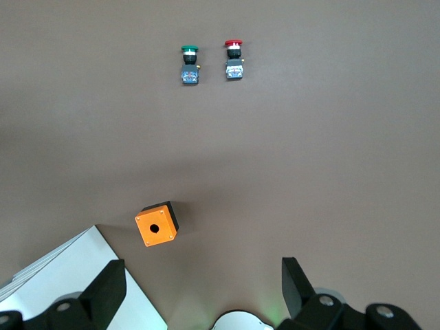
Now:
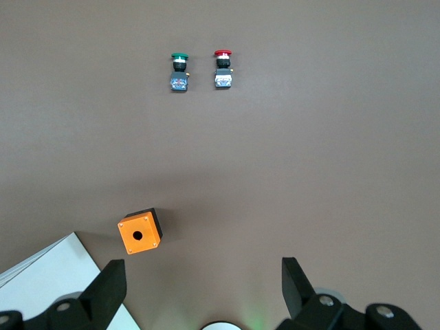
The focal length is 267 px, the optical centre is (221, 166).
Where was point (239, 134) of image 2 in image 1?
[252, 125]
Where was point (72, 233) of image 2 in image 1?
[93, 226]
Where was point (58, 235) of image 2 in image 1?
[80, 228]
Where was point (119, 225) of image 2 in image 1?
[137, 218]
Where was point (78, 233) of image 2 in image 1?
[98, 226]
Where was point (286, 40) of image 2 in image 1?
[299, 25]
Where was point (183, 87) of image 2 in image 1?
[194, 80]
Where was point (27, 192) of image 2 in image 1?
[49, 188]
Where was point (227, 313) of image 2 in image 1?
[244, 302]
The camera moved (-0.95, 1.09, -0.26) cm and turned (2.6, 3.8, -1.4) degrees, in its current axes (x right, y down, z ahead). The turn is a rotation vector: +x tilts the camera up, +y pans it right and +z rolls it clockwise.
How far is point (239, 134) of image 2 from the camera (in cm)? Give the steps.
Same point in image 1: (252, 125)
Lens distortion: small
Without the rotation = (252, 125) rotated by (-2.6, -3.8, 1.4) degrees = (235, 138)
Disparity in x = 235 - 239 = -4 px, too small to triangulate
Depth ≈ 63.3 cm
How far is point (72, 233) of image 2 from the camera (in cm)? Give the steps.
Same point in image 1: (93, 226)
Lens distortion: small
Without the rotation = (93, 226) rotated by (-2.6, -3.8, 1.4) degrees = (67, 238)
Disparity in x = 67 - 72 = -5 px, too small to triangulate
Depth ≈ 65.5 cm
